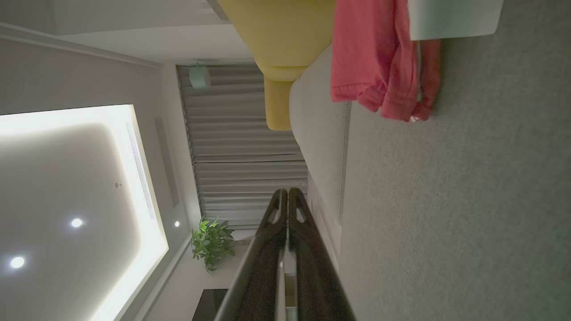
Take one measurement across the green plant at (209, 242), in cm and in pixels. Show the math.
Physical size ~ 74.6 cm
Opposite edges: (192, 256), (228, 227)
Size in pixels = sqrt((228 - 192)**2 + (256 - 227)**2) = 46 px
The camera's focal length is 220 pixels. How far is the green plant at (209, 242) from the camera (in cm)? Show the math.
Distance from the camera = focal length * physical size / size in pixels = 220 * 74.6 / 46 = 356.8 cm
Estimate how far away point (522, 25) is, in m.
0.099
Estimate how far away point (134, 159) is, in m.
2.842
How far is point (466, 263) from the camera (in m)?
0.138
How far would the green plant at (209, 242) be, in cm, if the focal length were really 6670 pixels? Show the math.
Distance from the camera = focal length * physical size / size in pixels = 6670 * 74.6 / 46 = 10817.0 cm
